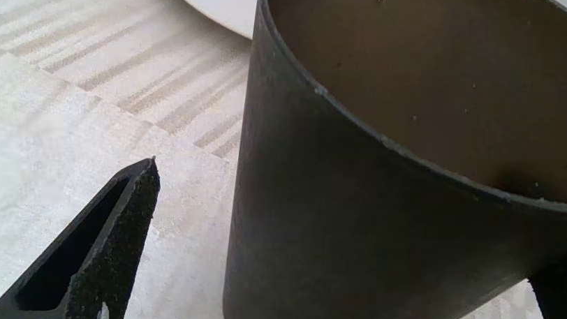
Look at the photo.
> Depth reading at the small tapered black cup near (399, 215)? Round it. Use a full sentence.
The small tapered black cup near (399, 215) lies at roughly 8 cm from the camera.
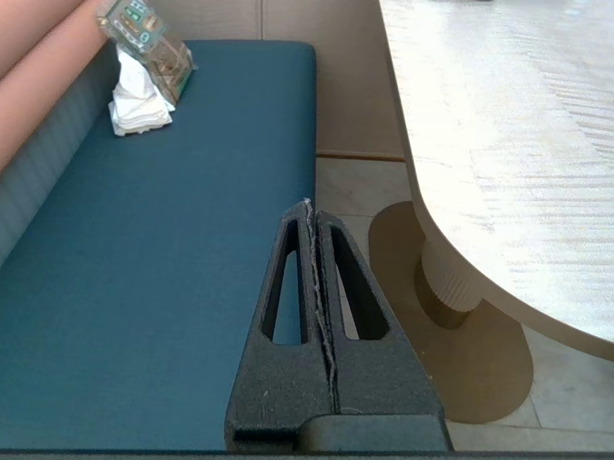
> Depth reading at the bench near (116, 255)? Round it. Use a full sentence.
The bench near (116, 255) lies at roughly 70 cm from the camera.
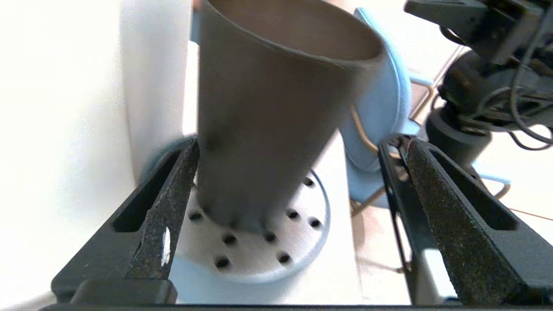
> Depth reading at the cup near (267, 107)? Round it. Use a full sentence.
The cup near (267, 107) lies at roughly 11 cm from the camera.
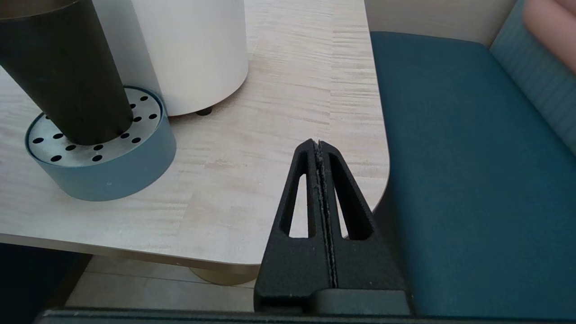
> Depth reading at the tray near (112, 176)? Round it. Use a full sentence.
The tray near (112, 176) lies at roughly 25 cm from the camera.
